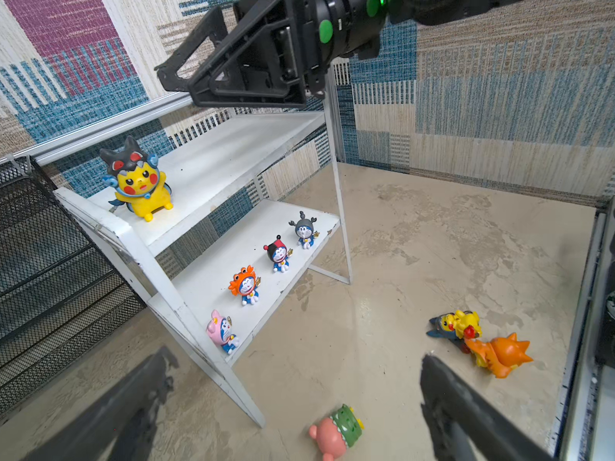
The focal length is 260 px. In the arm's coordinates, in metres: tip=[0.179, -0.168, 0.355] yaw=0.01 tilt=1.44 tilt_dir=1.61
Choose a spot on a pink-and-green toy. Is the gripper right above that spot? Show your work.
Pink-and-green toy: pixel (336, 434)
Spot straight below the gripper: below the image
Offset right in the image: about -0.021 m
Offset up in the image: about 0.079 m
Image right, in the arm's axes = (cos(yaw), sin(yaw)) = (cos(0.01), sin(0.01)) = (1.000, 0.010)
Image up, in the arm's axes = (-sin(yaw), cos(yaw)) = (-0.010, 1.000)
Move = offset right * image right + offset up * image up = -0.021 * (1.000, 0.010) + 0.079 * (-0.010, 1.000) = (-0.022, 0.079) m
New position = tip + move = (0.179, -0.168) + (-0.022, 0.079) = (0.157, -0.089) m
Length of the move = sqrt((-0.022)^2 + 0.079^2) = 0.082 m
Lined up (within 0.02 m)? 0.082 >= 0.02, so no
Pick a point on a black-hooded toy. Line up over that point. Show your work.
Black-hooded toy: pixel (136, 178)
Spot straight below the gripper: below the image
Offset right in the image: about -0.122 m
Offset up in the image: about 0.147 m
Image right, in the arm's axes = (cos(yaw), sin(yaw)) = (cos(0.01), sin(0.01)) = (1.000, 0.010)
Image up, in the arm's axes = (-sin(yaw), cos(yaw)) = (-0.010, 1.000)
Move = offset right * image right + offset up * image up = -0.122 * (1.000, 0.010) + 0.147 * (-0.010, 1.000) = (-0.123, 0.146) m
New position = tip + move = (0.179, -0.168) + (-0.123, 0.146) = (0.056, -0.022) m
Length of the move = sqrt((-0.123)^2 + 0.146^2) = 0.191 m
Lined up to begin with (within 0.02 m)? 0.191 >= 0.02, so no
